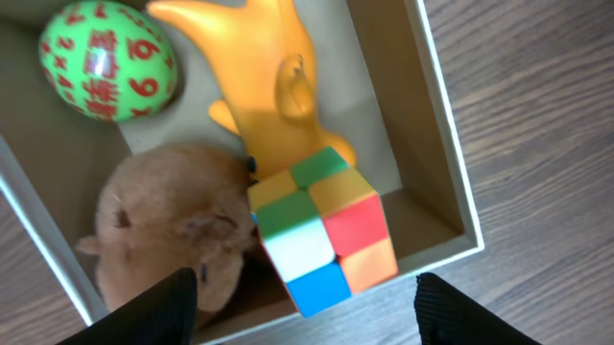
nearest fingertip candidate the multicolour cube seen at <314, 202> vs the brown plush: multicolour cube
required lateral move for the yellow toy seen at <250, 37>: left
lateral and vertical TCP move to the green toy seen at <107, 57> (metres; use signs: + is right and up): (-0.099, +0.057)
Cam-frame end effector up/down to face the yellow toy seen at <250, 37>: up
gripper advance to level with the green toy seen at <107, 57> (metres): 0.092
